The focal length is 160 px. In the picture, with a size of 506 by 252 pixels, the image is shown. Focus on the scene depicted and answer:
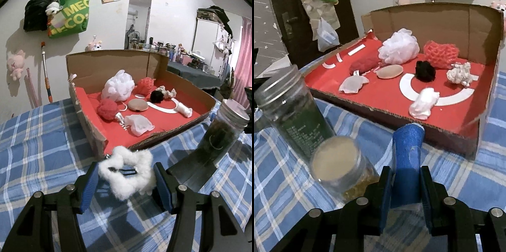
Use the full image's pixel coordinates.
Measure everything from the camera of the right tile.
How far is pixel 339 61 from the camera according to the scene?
0.377m

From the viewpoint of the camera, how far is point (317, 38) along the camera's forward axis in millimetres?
1202

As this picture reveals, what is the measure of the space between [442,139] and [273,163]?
0.277 metres

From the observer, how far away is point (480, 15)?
208 millimetres

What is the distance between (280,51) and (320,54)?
1.409ft

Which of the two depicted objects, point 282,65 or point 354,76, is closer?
point 354,76

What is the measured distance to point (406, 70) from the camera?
31.7 cm

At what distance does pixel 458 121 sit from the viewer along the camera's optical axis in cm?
18.7

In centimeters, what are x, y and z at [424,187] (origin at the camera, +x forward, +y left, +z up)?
(8.8, -2.6, -3.8)

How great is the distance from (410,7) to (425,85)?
0.222m

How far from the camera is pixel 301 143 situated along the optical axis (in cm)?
15.5

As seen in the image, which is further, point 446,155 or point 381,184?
point 446,155

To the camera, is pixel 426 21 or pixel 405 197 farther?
pixel 426 21

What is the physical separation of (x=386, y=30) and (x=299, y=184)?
0.426 m

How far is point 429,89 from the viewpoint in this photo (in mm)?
212

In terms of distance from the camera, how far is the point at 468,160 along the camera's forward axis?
146 millimetres

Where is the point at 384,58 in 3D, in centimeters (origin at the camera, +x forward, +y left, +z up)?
(32.9, -0.7, 15.2)
